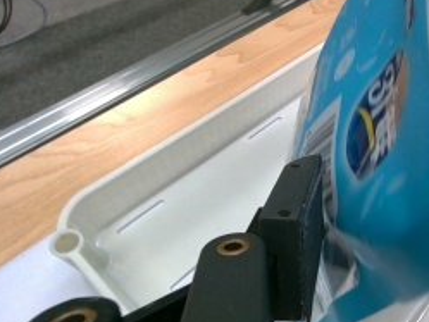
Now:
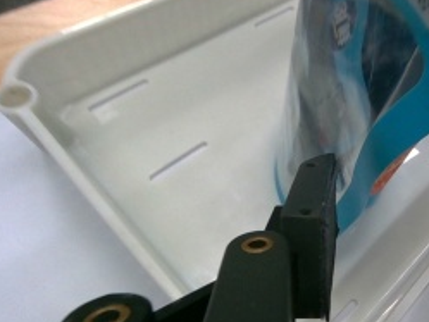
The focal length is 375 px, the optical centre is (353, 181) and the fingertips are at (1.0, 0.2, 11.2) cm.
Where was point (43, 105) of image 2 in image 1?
[86, 243]
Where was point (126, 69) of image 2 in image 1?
[146, 193]
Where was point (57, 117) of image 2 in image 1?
[95, 246]
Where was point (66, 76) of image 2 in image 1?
[100, 210]
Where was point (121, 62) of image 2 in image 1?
[142, 188]
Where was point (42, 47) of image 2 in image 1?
[85, 195]
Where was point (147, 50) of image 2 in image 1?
[162, 174]
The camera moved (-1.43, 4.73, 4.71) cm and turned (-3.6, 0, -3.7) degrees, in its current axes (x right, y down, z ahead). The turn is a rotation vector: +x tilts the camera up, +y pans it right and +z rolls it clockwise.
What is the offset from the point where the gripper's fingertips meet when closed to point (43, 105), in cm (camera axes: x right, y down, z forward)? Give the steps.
Match in image 1: (86, 243)
Lens distortion: small
With the camera's turn undone = (86, 243) rotated by (3.6, 0, 3.7) degrees = (85, 202)
Parallax in y = 202 - 105 = 97 px
Pixels from centre = 202 - 181 = 21 px
Depth = (focal length * move down - pixels from centre * move ahead) / parallax = (375 * 4.73 - 21 * 4.71) / 97 = (1773.75 - 98.91) / 97 = 1674.84 / 97 = 17.3 cm
Right of the camera = (x - centre x) * depth / focal length = (43 - 353) * 17.3 / 375 = -14.3 cm
Down from the camera = (y - centre y) * depth / focal length = (105 - 181) * 17.3 / 375 = -3.5 cm
From the fingertips = (right, down, depth) - fingertips = (-14.3, -3.5, 17.3) - (1.0, 0.2, 11.2) = (-15.3, -3.7, 6.1) cm
If I closed now, would that point be between the fingertips? no
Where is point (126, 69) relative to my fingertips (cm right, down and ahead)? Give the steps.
Match in image 1: (146, 193)
Lens distortion: small
With the camera's turn undone = (146, 193) rotated by (3.6, 0, 3.7) degrees = (146, 156)
Parallax in y = 156 - 69 = 87 px
Pixels from centre = 156 - 181 = -25 px
Depth = (focal length * move down - pixels from centre * move ahead) / parallax = (375 * 4.73 - (-25) * 4.71) / 87 = (1773.75 - (-117.75)) / 87 = 1891.5 / 87 = 21.7 cm
Right of the camera = (x - centre x) * depth / focal length = (126 - 353) * 21.7 / 375 = -13.1 cm
Down from the camera = (y - centre y) * depth / focal length = (69 - 181) * 21.7 / 375 = -6.5 cm
From the fingertips = (right, down, depth) - fingertips = (-13.1, -6.5, 21.7) - (1.0, 0.2, 11.2) = (-14.1, -6.7, 10.5) cm
If I closed now, would that point be between the fingertips? no
